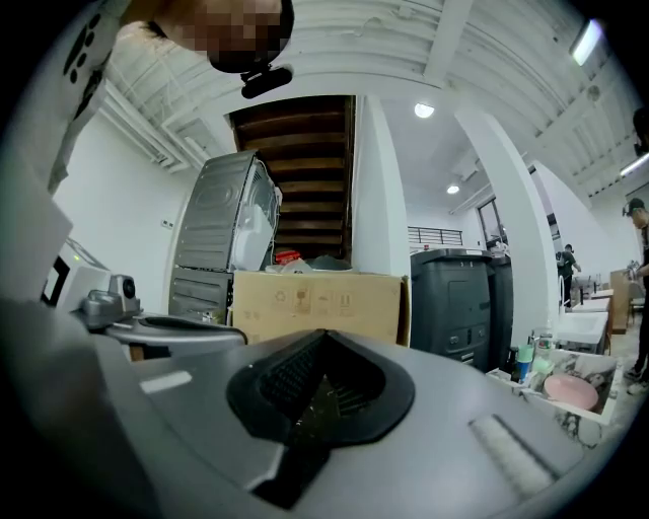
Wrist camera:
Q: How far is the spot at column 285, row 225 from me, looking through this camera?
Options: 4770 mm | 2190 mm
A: 2190 mm
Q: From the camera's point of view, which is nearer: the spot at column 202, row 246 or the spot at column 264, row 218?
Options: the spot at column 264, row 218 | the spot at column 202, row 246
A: the spot at column 202, row 246
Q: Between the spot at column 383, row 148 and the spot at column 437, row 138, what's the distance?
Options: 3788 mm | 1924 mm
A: 3788 mm
